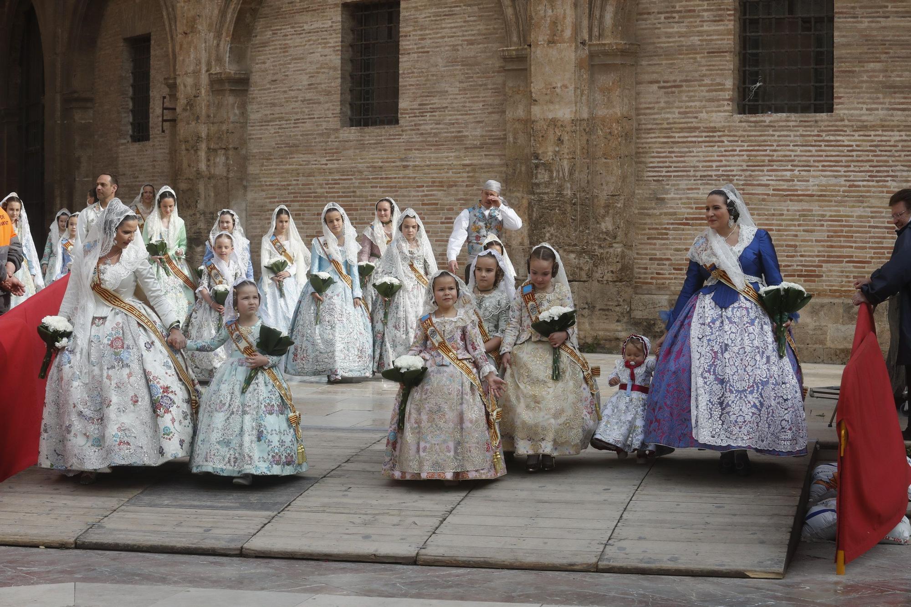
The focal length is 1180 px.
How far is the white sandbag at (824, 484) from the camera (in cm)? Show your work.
Edges: (836, 463), (808, 506)
True size ~ 29.7 cm
Size in the image = sqrt((836 - 808)**2 + (506 - 463)**2) = 51 px
Depth = focal length * true size / size in the image = 1180 * 29.7 / 51 = 687.2 cm
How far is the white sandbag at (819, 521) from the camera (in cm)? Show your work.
Edges: (823, 499), (823, 540)
True size ~ 21.7 cm
Size in the image = 540 - 499 = 41 px
Depth = focal length * true size / size in the image = 1180 * 21.7 / 41 = 624.5 cm
